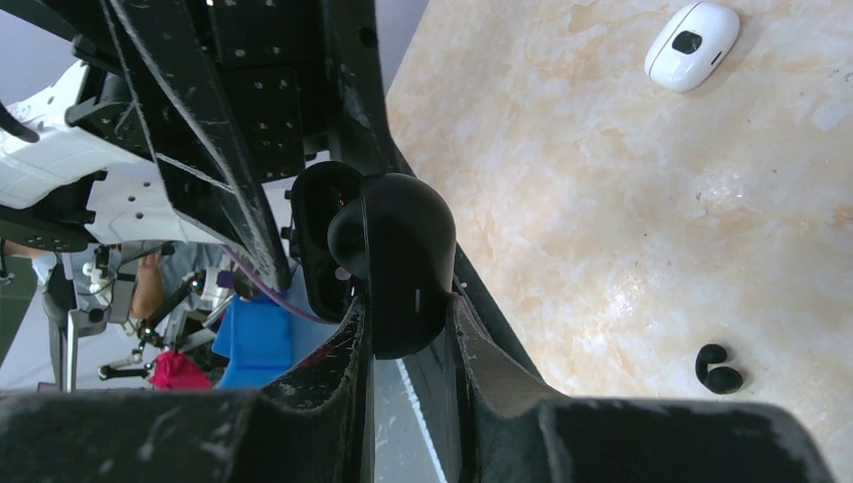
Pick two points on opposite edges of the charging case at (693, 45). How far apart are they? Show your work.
True span: about 4.2 cm
Edges: (666, 26), (718, 64)
Span in the image = sqrt((718 - 666)^2 + (64 - 26)^2) = 64 px
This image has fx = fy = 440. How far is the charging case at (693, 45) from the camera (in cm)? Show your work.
Depth = focal length * true span / span in the image = 440 * 4.2 / 64 = 28.9 cm
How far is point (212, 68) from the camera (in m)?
0.137
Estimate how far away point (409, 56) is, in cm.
66.2
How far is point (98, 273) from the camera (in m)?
0.741
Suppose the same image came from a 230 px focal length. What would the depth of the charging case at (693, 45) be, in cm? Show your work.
Depth = focal length * true span / span in the image = 230 * 4.2 / 64 = 15.1 cm
